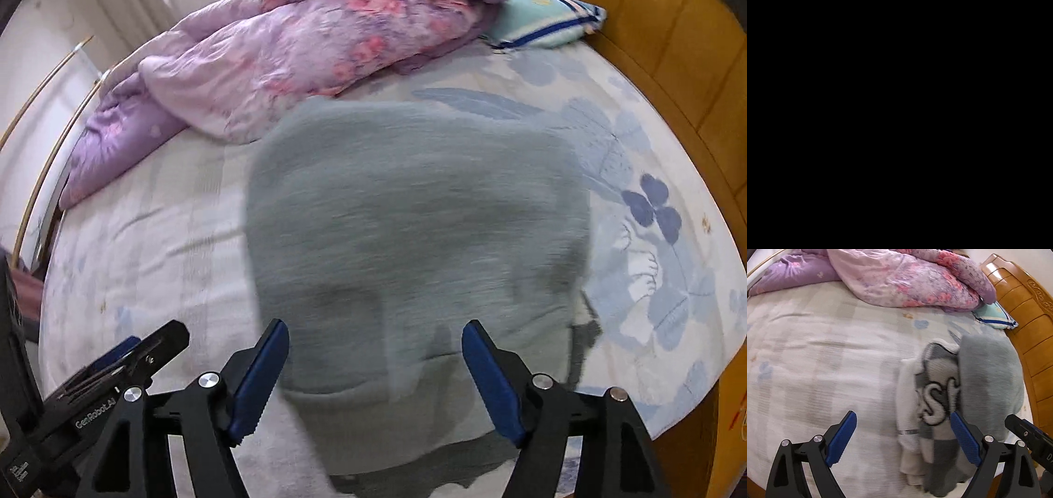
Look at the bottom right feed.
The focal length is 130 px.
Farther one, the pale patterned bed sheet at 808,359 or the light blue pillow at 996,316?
the light blue pillow
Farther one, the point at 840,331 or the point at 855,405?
the point at 840,331
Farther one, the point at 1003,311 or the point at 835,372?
the point at 1003,311
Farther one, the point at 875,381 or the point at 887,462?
the point at 875,381
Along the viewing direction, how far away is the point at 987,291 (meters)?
approximately 0.464 meters
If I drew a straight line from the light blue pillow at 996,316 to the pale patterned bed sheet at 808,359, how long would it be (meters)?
approximately 1.013 meters
